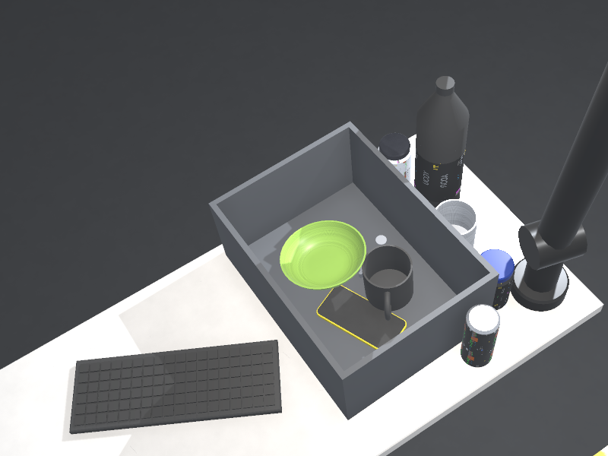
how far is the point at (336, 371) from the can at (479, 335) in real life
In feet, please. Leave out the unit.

0.8

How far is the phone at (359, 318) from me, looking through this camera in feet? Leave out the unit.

4.6

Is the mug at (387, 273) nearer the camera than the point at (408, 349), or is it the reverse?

point at (408, 349)

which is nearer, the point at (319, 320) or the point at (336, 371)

point at (336, 371)

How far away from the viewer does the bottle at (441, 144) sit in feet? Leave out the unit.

4.4

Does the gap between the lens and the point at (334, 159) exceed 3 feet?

Yes

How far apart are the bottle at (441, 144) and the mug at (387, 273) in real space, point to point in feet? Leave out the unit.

0.8

